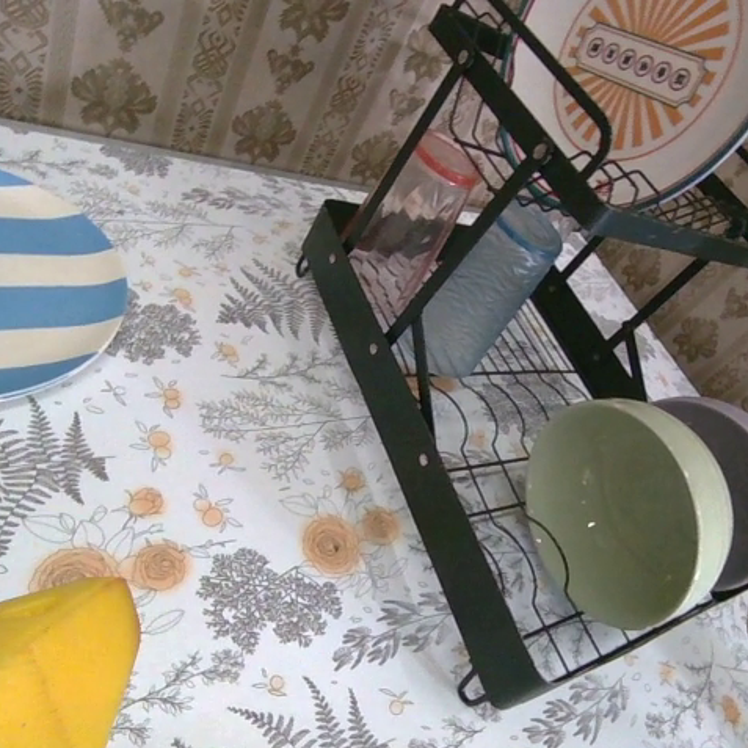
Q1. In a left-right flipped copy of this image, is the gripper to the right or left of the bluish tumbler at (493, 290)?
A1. Right.

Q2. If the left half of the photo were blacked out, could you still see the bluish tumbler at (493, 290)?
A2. Yes.

